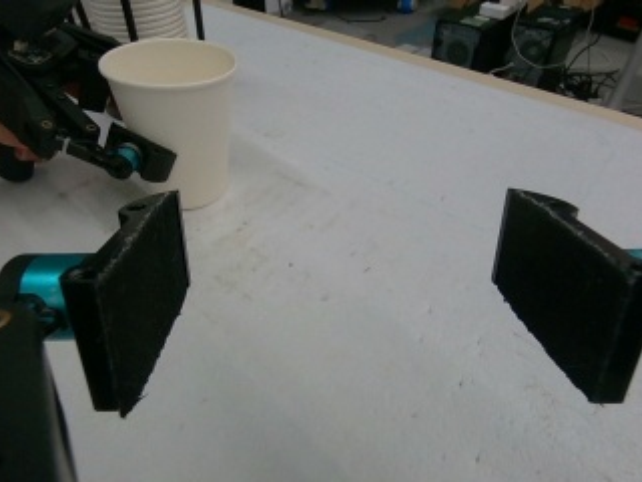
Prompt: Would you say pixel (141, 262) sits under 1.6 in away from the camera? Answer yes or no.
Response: No.

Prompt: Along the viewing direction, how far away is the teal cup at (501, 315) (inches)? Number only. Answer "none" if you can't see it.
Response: none

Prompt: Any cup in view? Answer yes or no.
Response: Yes.

